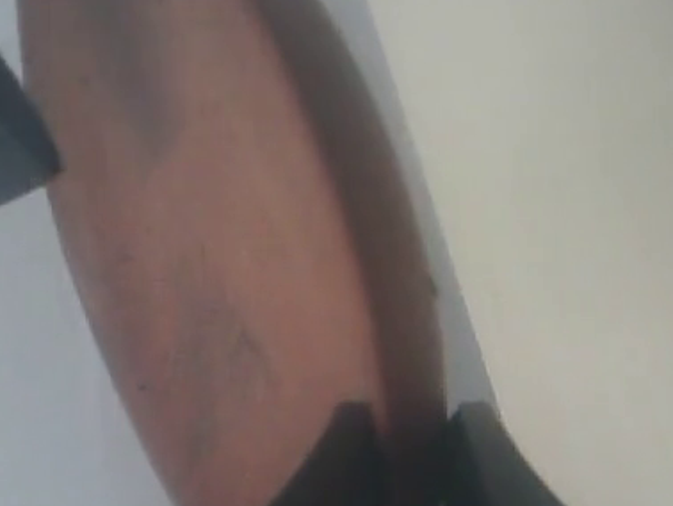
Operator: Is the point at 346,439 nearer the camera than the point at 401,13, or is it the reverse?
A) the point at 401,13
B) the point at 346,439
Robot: B)
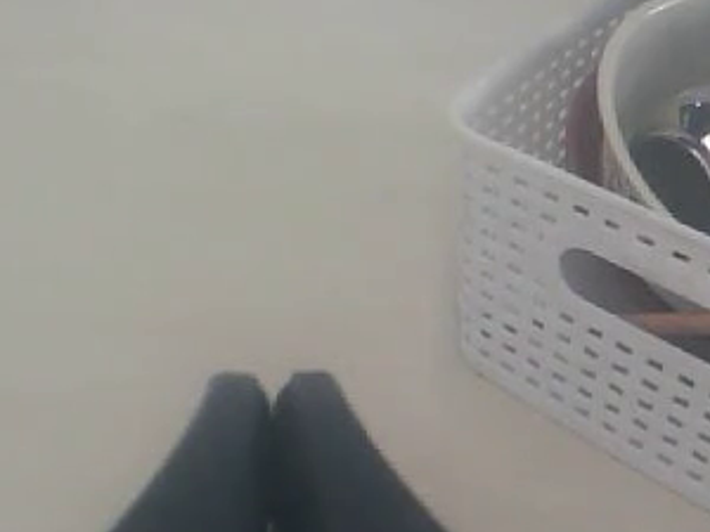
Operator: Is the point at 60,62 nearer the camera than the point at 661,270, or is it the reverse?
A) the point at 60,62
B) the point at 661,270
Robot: B)
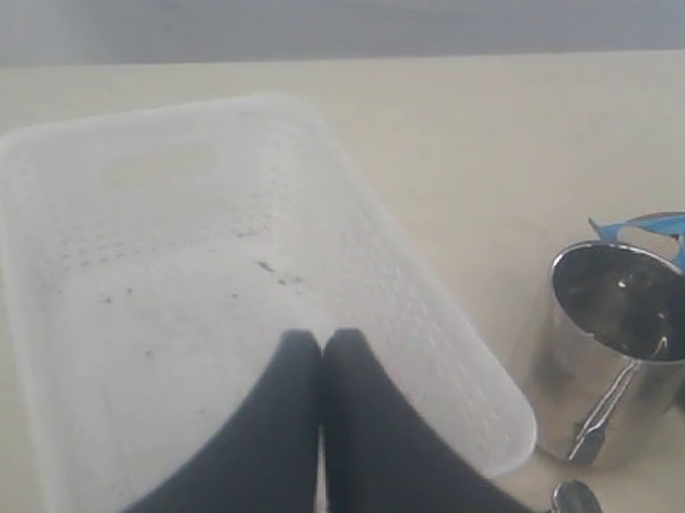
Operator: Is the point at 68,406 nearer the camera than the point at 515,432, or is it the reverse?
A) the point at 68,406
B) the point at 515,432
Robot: B)
